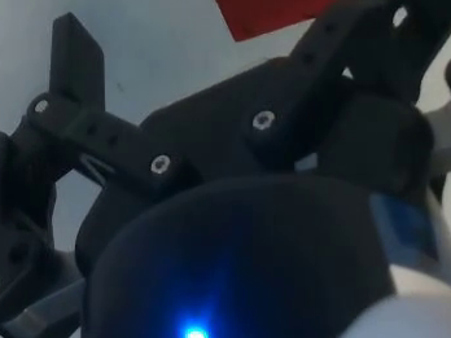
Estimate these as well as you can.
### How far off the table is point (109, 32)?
0.000 metres

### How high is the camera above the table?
0.255 metres

